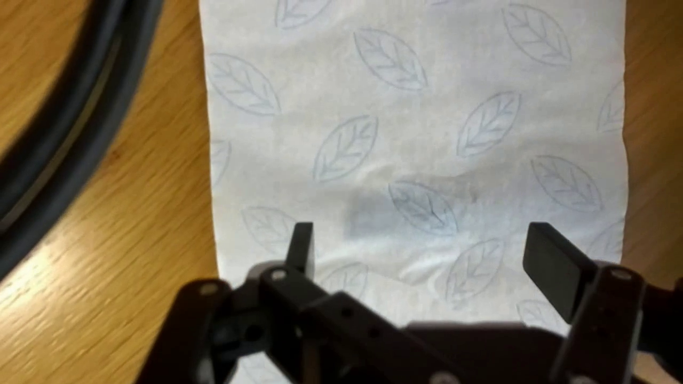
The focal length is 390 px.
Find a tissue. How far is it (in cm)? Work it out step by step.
Pixel: (405, 134)
Edges: (211, 166), (627, 166)
Span in pixels = 627 - 211 = 416 px
Actual span: about 19.8 cm
Depth = focal length * actual span / span in pixels = 390 * 19.8 / 416 = 18.6 cm
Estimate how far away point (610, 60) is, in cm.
18.3
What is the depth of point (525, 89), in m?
0.183
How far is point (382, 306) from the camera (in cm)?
19.3
